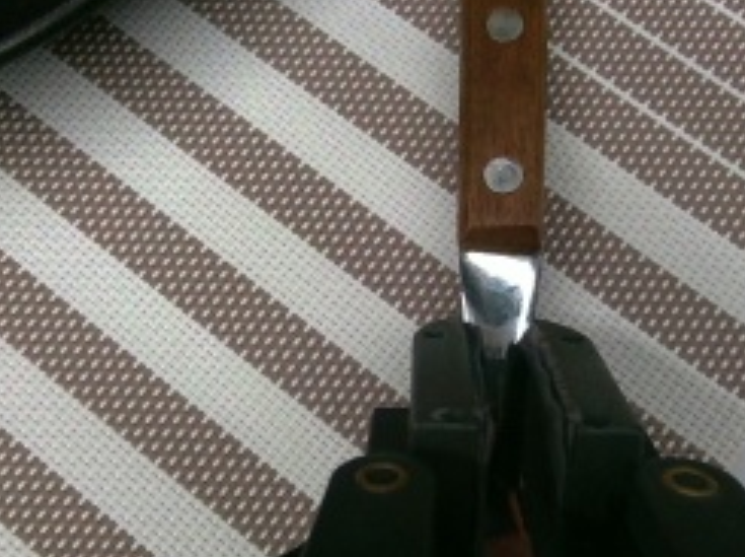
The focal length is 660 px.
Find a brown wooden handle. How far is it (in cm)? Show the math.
Position in the image: (509, 156)
Edges: (460, 105), (542, 105)
Apparent size = 542 - 460 = 82 px
True size ~ 1.1 cm
Depth = focal length * true size / apparent size = 660 * 1.1 / 82 = 8.9 cm
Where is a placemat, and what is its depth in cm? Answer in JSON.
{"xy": [120, 266], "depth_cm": 11.9}
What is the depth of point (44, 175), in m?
0.122
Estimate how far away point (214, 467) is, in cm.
11.3
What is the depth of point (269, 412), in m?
0.114
